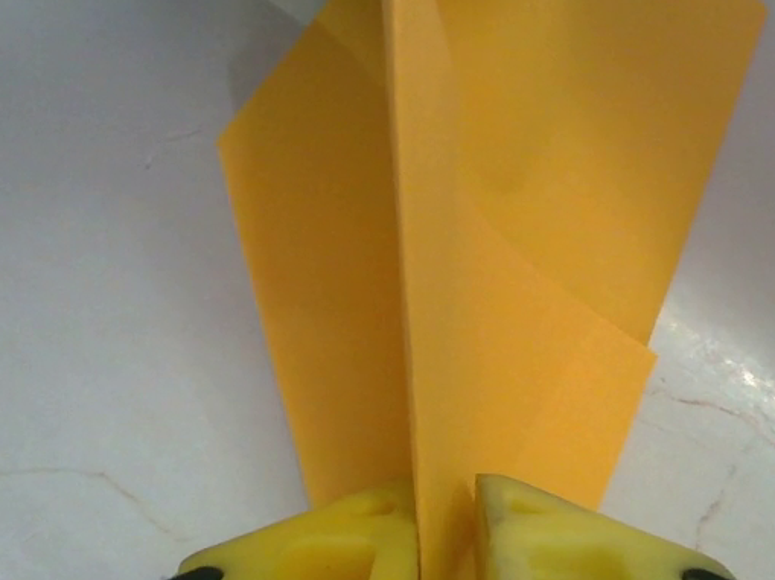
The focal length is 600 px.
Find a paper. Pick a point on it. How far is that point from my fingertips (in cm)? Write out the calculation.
Where the fingertips would meet: at (453, 506), depth ≈ 9.4 cm
Paper: at (489, 163), depth ≈ 12.8 cm
Forward = object depth - fingertip depth = 12.8 - 9.4 = 3.4 cm
Right of the fingertips ≈ 0.8 cm
Down from the fingertips ≈ -6.1 cm
Total distance = √(forward² + right² + down²) = √(3.4² + 0.8² + (-6.1)²) = 7.0 cm
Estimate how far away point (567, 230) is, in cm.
12.3
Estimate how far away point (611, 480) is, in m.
0.110
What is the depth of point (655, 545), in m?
0.069
